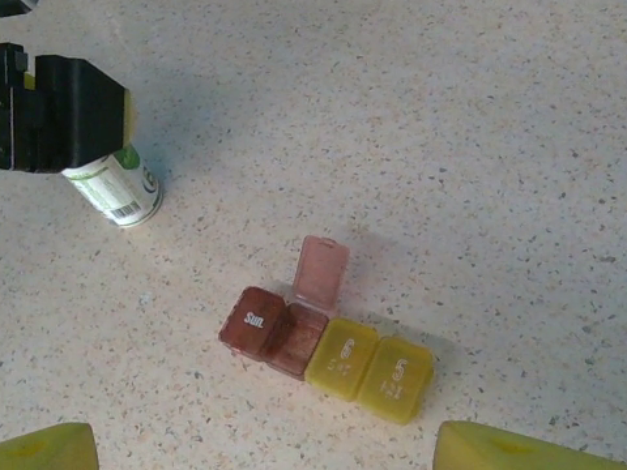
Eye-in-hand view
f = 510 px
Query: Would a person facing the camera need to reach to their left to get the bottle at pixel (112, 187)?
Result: no
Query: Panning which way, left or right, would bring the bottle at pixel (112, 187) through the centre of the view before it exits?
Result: left
